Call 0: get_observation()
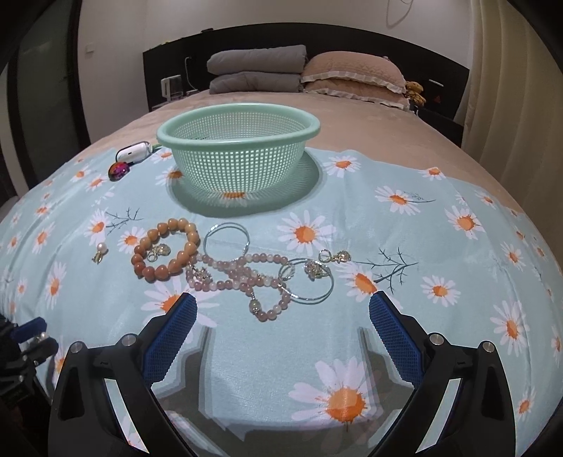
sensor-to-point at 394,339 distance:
7.8 centimetres
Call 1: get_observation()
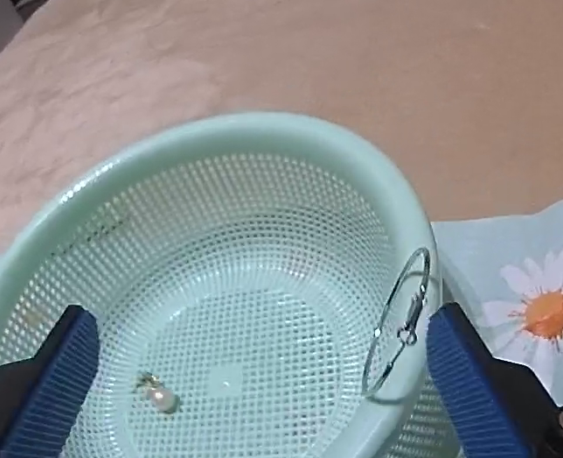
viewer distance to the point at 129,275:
29.3 centimetres
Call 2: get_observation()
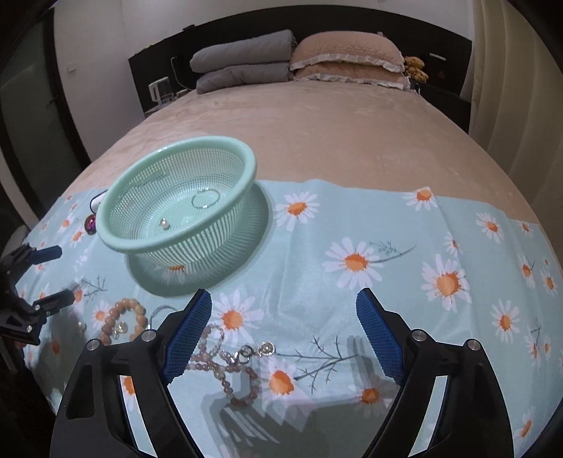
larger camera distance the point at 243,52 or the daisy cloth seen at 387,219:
The point at 243,52
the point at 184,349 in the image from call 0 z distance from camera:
11.8 centimetres
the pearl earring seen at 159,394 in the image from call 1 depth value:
25.5 centimetres
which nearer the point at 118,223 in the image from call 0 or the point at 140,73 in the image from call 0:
The point at 118,223 in the image from call 0
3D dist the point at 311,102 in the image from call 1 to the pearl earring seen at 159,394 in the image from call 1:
22.8 centimetres
